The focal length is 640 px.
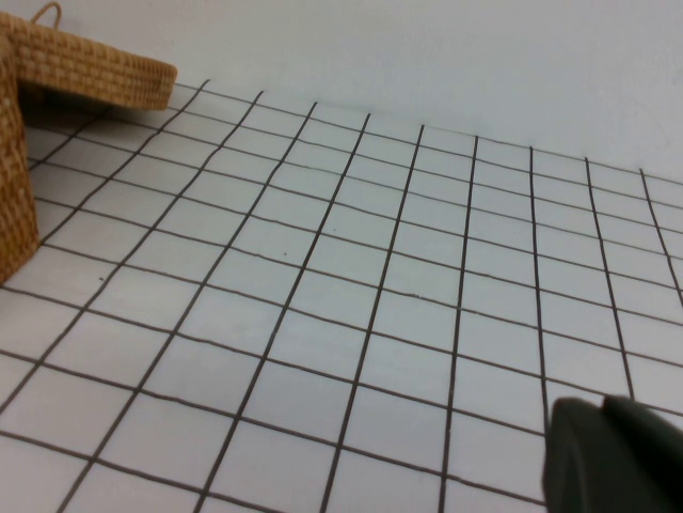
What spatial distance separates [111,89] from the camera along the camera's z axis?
404 millimetres

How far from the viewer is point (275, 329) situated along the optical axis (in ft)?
1.18

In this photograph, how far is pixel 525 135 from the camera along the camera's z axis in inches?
22.12

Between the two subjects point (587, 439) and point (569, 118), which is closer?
point (587, 439)

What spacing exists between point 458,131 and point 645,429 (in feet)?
1.62

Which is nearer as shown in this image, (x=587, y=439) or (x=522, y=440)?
(x=587, y=439)

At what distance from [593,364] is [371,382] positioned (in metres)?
0.14

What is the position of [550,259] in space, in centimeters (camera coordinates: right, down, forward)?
(15.3, -0.3, 45.3)

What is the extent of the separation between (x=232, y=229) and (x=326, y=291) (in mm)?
80

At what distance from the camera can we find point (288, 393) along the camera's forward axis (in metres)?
0.33

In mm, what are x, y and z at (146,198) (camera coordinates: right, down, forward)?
(-124, -44, 431)

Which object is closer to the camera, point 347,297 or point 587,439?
point 587,439

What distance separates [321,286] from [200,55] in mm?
278

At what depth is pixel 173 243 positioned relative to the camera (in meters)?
0.40

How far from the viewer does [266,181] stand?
1.548ft

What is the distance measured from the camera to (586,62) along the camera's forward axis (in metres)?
0.52

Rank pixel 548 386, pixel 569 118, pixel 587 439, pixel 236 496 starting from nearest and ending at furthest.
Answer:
pixel 587 439
pixel 236 496
pixel 548 386
pixel 569 118

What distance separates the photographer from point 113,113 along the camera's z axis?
504 mm

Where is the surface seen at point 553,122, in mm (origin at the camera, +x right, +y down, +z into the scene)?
(188, -121, 551)

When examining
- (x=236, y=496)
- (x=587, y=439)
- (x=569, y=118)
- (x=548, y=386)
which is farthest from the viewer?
(x=569, y=118)

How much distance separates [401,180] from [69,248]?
0.811 feet

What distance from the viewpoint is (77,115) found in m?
0.49

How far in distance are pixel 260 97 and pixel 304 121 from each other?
49mm
